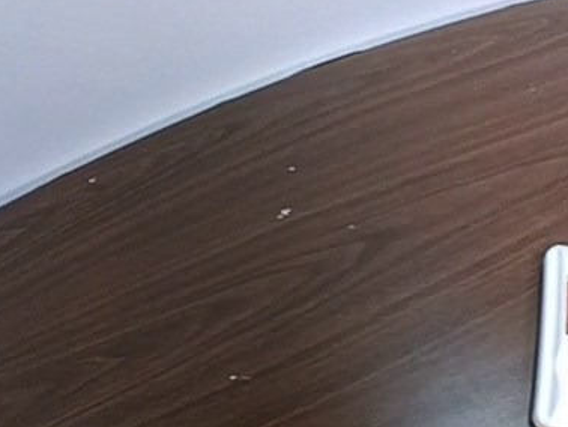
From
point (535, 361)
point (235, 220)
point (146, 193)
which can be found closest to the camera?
point (535, 361)

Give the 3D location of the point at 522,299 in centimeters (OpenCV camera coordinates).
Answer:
(16.4, 5.9, 31.8)

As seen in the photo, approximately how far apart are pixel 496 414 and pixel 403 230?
155 mm

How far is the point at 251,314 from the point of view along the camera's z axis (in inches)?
14.08

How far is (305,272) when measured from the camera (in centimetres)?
37.0

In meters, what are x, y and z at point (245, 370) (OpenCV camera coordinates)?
(-0.027, 0.106, 0.331)

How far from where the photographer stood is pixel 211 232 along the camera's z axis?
41.5 cm

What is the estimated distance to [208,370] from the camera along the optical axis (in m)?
0.336

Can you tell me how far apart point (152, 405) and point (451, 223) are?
25.7 cm

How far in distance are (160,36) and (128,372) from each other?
0.321 meters

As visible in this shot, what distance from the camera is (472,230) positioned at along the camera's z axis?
363 millimetres

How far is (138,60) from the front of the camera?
1.605 ft

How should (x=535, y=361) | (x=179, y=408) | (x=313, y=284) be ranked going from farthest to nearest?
(x=313, y=284)
(x=179, y=408)
(x=535, y=361)

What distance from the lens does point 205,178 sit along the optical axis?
45.8 cm

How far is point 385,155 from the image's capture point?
1.407ft

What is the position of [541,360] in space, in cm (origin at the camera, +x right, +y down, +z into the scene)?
(15.8, 9.0, 27.5)

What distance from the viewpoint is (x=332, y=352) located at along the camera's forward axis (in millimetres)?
326

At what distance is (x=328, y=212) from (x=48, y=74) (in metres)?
0.313

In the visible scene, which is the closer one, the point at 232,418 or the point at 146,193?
the point at 232,418

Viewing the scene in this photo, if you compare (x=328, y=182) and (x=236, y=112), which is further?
(x=236, y=112)

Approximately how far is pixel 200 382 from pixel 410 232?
189 mm

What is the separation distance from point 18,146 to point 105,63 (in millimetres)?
135

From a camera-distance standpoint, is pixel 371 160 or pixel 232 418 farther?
pixel 371 160
